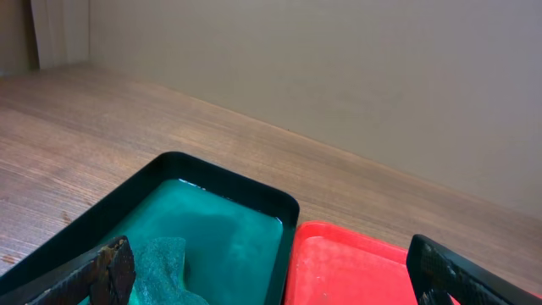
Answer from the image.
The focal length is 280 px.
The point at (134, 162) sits 379 millimeters from the camera.
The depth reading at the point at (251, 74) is 584 millimeters.
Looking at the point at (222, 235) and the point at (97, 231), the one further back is the point at (222, 235).
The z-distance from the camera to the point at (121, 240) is 89 millimeters.
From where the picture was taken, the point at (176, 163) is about 356 millimeters away.
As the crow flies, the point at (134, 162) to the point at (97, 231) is 139 millimeters.
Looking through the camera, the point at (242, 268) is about 282 millimeters away.
